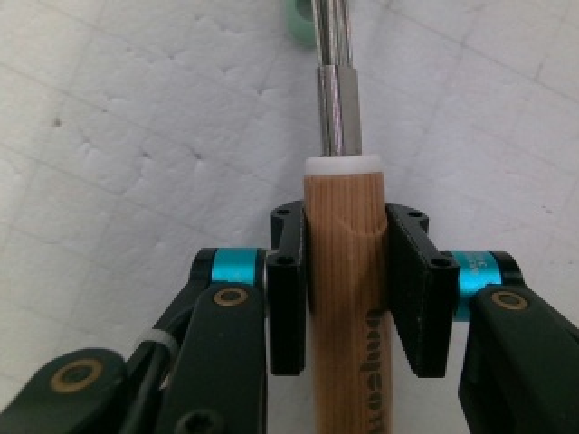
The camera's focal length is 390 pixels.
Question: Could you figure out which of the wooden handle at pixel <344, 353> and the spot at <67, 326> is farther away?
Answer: the spot at <67, 326>

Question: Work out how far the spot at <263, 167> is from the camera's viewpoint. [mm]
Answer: about 111 millimetres

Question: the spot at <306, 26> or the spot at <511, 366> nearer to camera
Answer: the spot at <511, 366>

